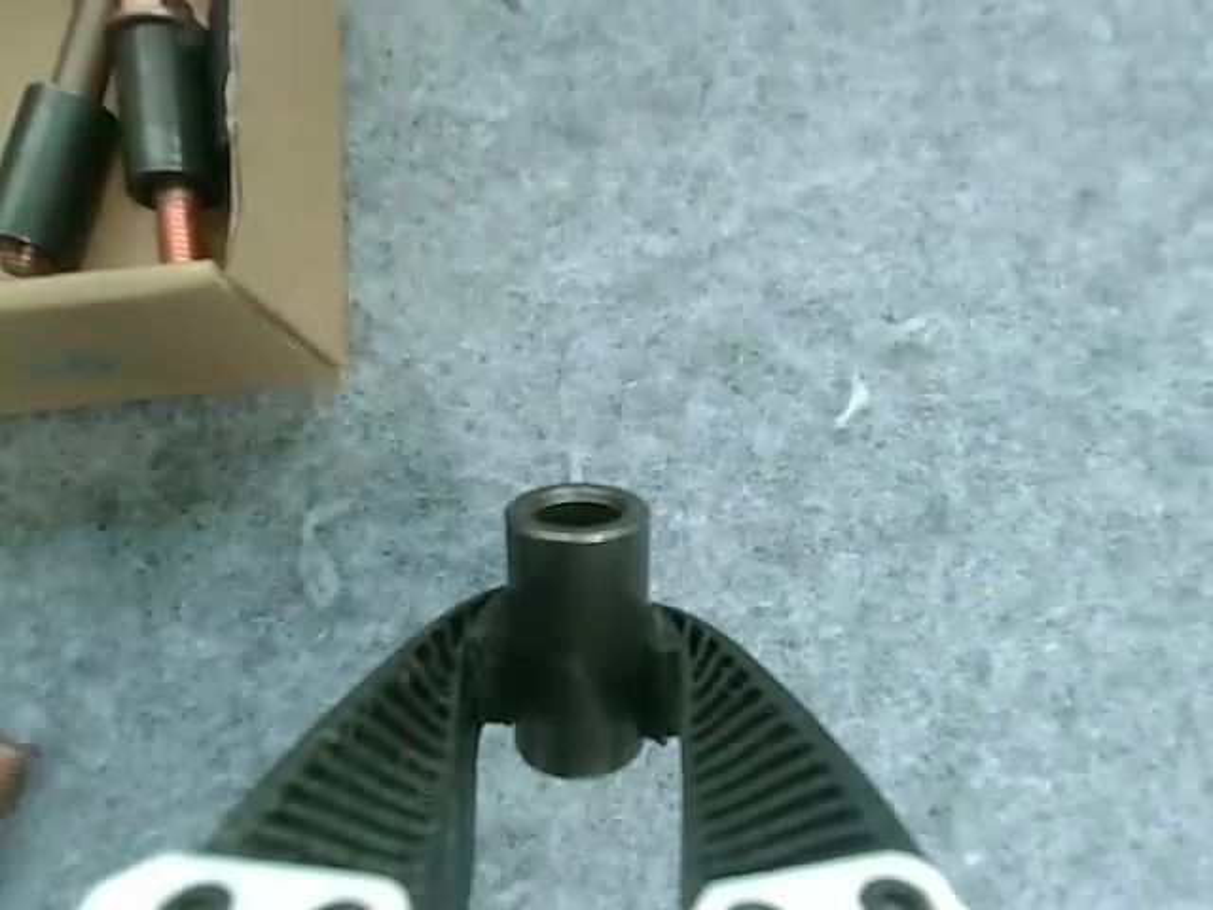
The estimate for the length of the dark cylindrical metal sleeve at pixel (579,615) is 38 mm.
The physical width of the dark cylindrical metal sleeve at pixel (579,615) comes out to 19 mm.
The camera is separated from the dark cylindrical metal sleeve at pixel (579,615) by 107 mm.
From the viewpoint of this photo, the cardboard box is 141 mm away.
